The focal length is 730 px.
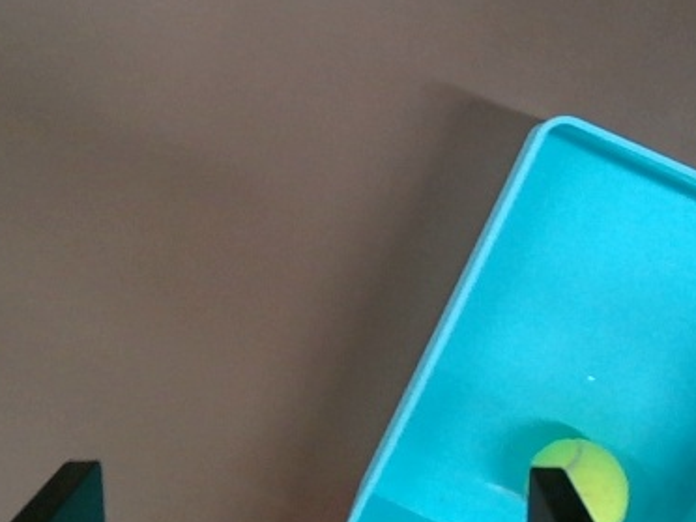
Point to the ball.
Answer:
(584, 479)

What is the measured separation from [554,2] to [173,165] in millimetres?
279

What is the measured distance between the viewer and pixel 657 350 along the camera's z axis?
50.1 centimetres

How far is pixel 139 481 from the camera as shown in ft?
1.91

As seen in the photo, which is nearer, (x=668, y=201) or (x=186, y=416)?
(x=668, y=201)

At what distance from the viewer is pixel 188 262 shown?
52.8cm

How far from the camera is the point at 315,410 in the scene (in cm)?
54.6

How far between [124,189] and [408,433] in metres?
0.27

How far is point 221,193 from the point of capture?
511 mm

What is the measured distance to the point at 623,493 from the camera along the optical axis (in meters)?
0.48

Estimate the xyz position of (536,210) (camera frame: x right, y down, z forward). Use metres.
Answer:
(0.127, -0.034, 0.485)

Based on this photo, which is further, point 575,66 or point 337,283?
point 337,283

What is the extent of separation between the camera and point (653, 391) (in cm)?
50.9

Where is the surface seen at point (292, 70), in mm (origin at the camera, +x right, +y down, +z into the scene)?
(-37, -128, 482)

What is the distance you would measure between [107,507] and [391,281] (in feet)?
0.98

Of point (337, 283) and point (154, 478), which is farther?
point (154, 478)

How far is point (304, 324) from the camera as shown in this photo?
0.53 metres

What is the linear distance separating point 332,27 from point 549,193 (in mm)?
182
